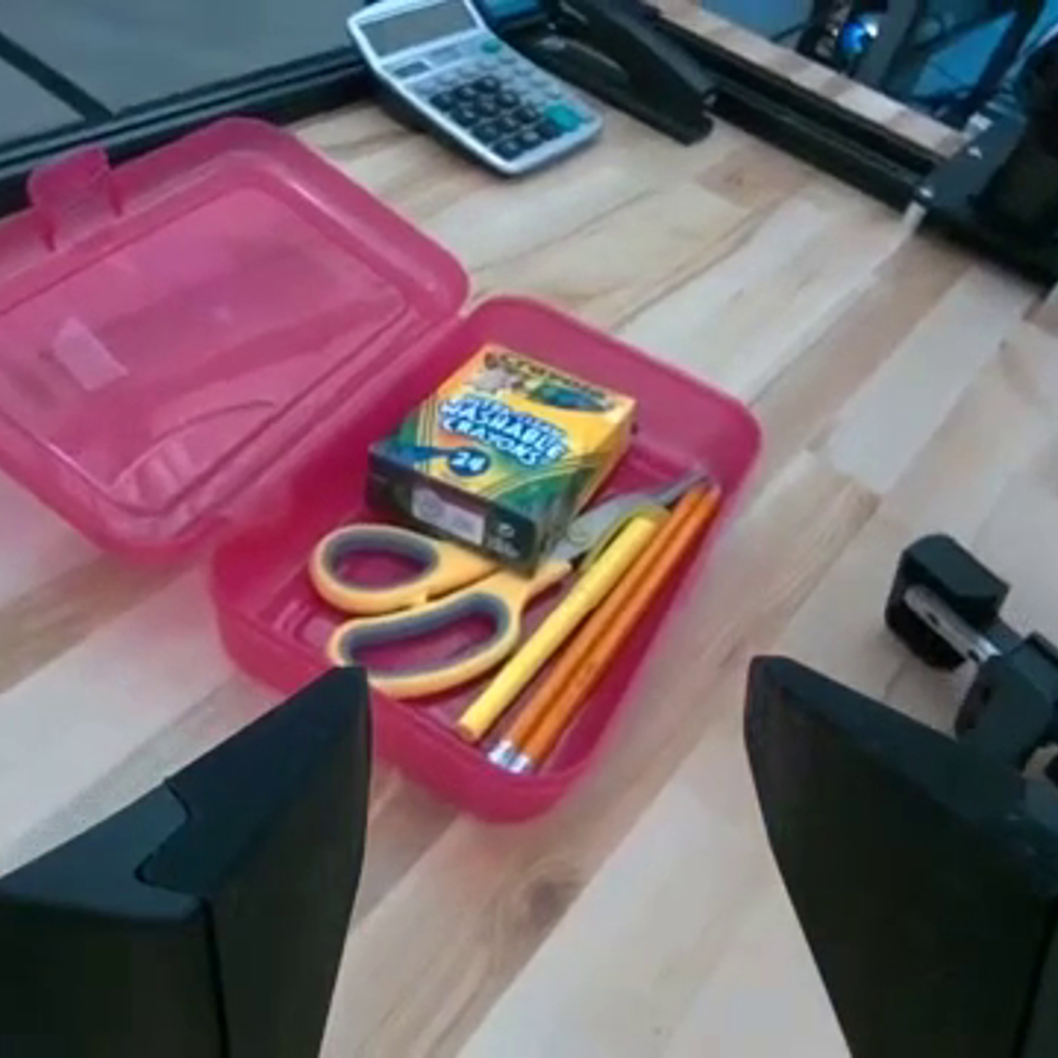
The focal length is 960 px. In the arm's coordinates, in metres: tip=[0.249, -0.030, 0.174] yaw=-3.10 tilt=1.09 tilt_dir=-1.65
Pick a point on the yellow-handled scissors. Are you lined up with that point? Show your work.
Yellow-handled scissors: at (415, 601)
Where the gripper would land, going straight down: below the picture
Gap right in the picture ≈ 0.012 m
Gap up in the picture ≈ 0.157 m
Picture right, in the arm's axes = (cos(yaw), sin(yaw)) = (cos(-3.10), sin(-3.10)) = (-0.999, -0.042)
Picture up, in the arm's axes = (-sin(yaw), cos(yaw)) = (0.042, -0.999)
Move = gap right × picture right + gap up × picture up = 0.012 × (-0.999, -0.042) + 0.157 × (0.042, -0.999) = (-0.005, -0.157) m
Target = tip + move = (0.249, -0.030) + (-0.005, -0.157) = (0.244, -0.187) m
Length of the move = √((-0.005)² + (-0.157)²) = 0.157 m
Lined up (within 0.02 m)? 0.157 ≥ 0.02, so no
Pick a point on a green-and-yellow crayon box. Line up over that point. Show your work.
Green-and-yellow crayon box: at (506, 442)
Where the gripper would land, going straight down: below the picture
Gap right in the picture ≈ 0.038 m
Gap up in the picture ≈ 0.215 m
Picture right, in the arm's axes = (cos(yaw), sin(yaw)) = (cos(-3.10), sin(-3.10)) = (-0.999, -0.042)
Picture up, in the arm's axes = (-sin(yaw), cos(yaw)) = (0.042, -0.999)
Move = gap right × picture right + gap up × picture up = 0.038 × (-0.999, -0.042) + 0.215 × (0.042, -0.999) = (-0.029, -0.216) m
Target = tip + move = (0.249, -0.030) + (-0.029, -0.216) = (0.220, -0.246) m
Length of the move = √((-0.029)² + (-0.216)²) = 0.218 m
Already lined up (within 0.02 m)? 0.218 ≥ 0.02, so no
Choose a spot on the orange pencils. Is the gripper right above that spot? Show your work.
Orange pencils: at (618, 627)
Where the gripper would land, going straight down: below the picture
Gap right in the picture ≈ 0.086 m
Gap up in the picture ≈ 0.153 m
Picture right, in the arm's axes = (cos(yaw), sin(yaw)) = (cos(-3.10), sin(-3.10)) = (-0.999, -0.042)
Picture up, in the arm's axes = (-sin(yaw), cos(yaw)) = (0.042, -0.999)
Move = gap right × picture right + gap up × picture up = 0.086 × (-0.999, -0.042) + 0.153 × (0.042, -0.999) = (-0.079, -0.156) m
Target = tip + move = (0.249, -0.030) + (-0.079, -0.156) = (0.170, -0.186) m
Length of the move = √((-0.079)² + (-0.156)²) = 0.175 m
Lined up (within 0.02 m)? 0.175 ≥ 0.02, so no
